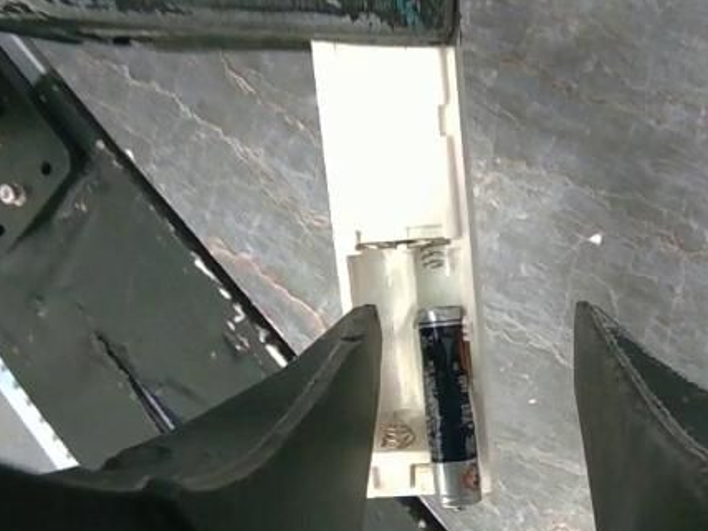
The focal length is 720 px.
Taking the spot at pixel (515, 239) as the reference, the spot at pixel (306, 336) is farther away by 4.3 cm.
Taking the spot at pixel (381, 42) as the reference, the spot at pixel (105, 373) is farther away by 21.3 cm.
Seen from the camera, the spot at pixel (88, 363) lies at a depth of 35.5 cm.
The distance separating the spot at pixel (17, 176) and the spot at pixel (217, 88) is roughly 10.9 cm.
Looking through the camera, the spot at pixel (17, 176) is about 36.2 cm away.
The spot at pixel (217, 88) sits 32.3 cm from the camera.
